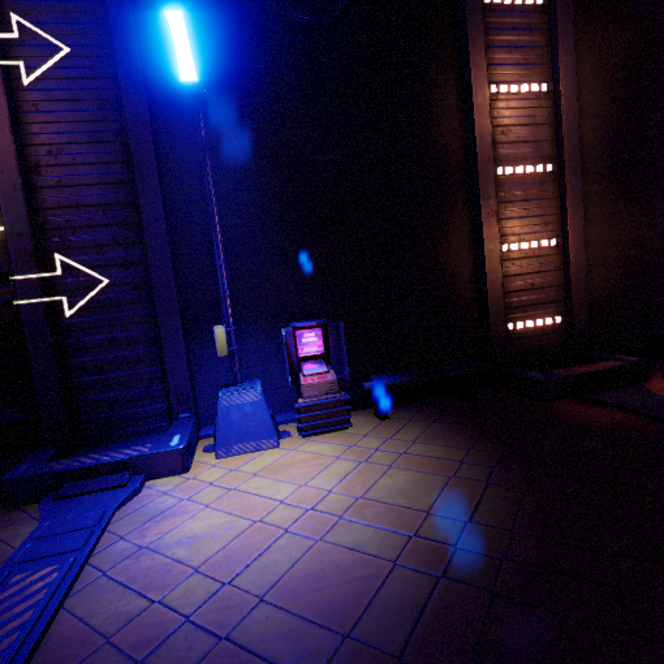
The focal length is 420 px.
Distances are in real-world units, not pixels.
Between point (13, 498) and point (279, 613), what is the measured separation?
4.77m

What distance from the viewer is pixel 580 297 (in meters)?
9.32

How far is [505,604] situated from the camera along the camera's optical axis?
3.36 metres

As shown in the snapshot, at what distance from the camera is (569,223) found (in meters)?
9.07

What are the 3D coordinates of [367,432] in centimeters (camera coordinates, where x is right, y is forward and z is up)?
(62, 725, -173)

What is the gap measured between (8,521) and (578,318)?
35.9ft

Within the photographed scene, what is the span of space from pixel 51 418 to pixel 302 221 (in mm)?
5758

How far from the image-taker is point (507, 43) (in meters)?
8.58

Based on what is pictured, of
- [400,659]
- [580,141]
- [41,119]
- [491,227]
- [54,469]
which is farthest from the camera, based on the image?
[580,141]

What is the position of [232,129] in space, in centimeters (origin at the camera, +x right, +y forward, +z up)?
(-190, 785, 387)

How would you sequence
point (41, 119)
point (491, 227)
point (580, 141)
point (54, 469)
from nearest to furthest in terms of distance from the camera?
point (54, 469) → point (41, 119) → point (491, 227) → point (580, 141)

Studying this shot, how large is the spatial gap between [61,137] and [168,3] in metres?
3.11

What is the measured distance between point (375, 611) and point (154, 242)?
21.5 ft

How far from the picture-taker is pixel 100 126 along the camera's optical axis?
7.24 metres

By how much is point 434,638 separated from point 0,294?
8680 mm

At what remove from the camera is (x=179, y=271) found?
312 inches

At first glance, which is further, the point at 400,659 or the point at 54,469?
the point at 54,469

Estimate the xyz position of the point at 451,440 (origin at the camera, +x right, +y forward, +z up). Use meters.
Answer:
(1.86, 6.53, -1.68)

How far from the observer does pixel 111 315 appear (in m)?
7.60

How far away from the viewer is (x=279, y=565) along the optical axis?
415 centimetres

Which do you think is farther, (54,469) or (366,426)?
(366,426)

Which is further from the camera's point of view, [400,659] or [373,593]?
[373,593]

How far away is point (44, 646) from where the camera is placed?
3.54 meters
